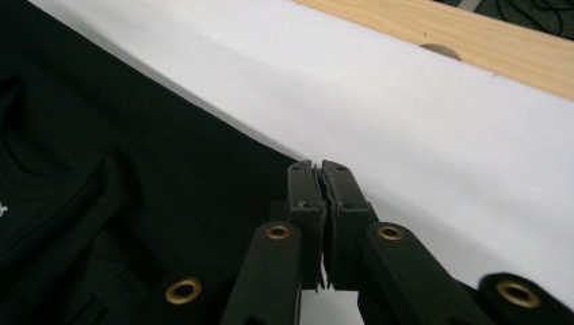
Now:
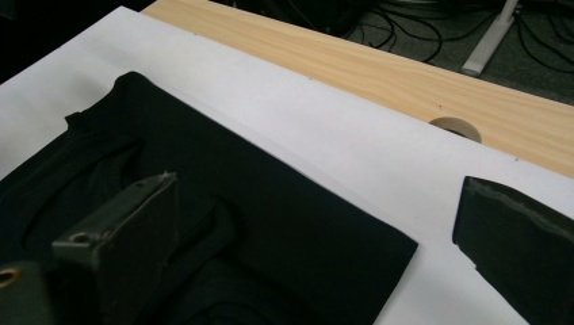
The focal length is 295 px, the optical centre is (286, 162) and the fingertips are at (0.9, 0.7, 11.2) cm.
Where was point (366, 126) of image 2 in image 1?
[353, 47]
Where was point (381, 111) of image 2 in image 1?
[368, 34]
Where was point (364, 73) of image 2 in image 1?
[352, 3]
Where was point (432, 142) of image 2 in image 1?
[417, 61]
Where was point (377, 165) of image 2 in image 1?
[364, 82]
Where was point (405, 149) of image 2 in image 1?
[391, 67]
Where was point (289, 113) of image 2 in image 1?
[276, 35]
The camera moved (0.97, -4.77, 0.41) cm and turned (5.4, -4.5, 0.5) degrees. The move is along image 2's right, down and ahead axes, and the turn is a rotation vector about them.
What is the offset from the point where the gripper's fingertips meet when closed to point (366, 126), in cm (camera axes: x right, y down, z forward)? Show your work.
In image 1: (353, 47)
Lens distortion: small
With the camera's turn undone = (353, 47) rotated by (-5.4, 4.5, -0.5) degrees = (374, 75)
Disparity in y = 75 - 126 = -51 px
Pixels from centre = 75 - 162 = -87 px
Depth = (focal length * move down - pixels from centre * move ahead) / disparity = (295 * (-4.77) - (-87) * 0.41) / (-51) = (-1407.15 - (-35.67)) / (-51) = -1371.48 / (-51) = 26.9 cm
Right of the camera = (x - centre x) * depth / focal length = (366 - 286) * 26.9 / 295 = 7.3 cm
Down from the camera = (y - centre y) * depth / focal length = (126 - 162) * 26.9 / 295 = -3.3 cm
From the fingertips = (right, down, depth) - fingertips = (7.3, -3.3, 26.9) - (0.9, 0.7, 11.2) = (6.4, -4.0, 15.7) cm
Between the fingers? no
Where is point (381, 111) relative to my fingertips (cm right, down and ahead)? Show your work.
In image 1: (368, 34)
Lens distortion: small
With the camera's turn undone = (368, 34) rotated by (-5.4, 4.5, -0.5) degrees = (389, 62)
Disparity in y = 62 - 111 = -49 px
Pixels from centre = 62 - 162 = -100 px
Depth = (focal length * move down - pixels from centre * move ahead) / disparity = (295 * (-4.77) - (-100) * 0.41) / (-49) = (-1407.15 - (-41)) / (-49) = -1366.15 / (-49) = 27.9 cm
Right of the camera = (x - centre x) * depth / focal length = (381 - 286) * 27.9 / 295 = 9.0 cm
Down from the camera = (y - centre y) * depth / focal length = (111 - 162) * 27.9 / 295 = -4.8 cm
From the fingertips = (right, down, depth) - fingertips = (9.0, -4.8, 27.9) - (0.9, 0.7, 11.2) = (8.1, -5.5, 16.7) cm
Between the fingers? no
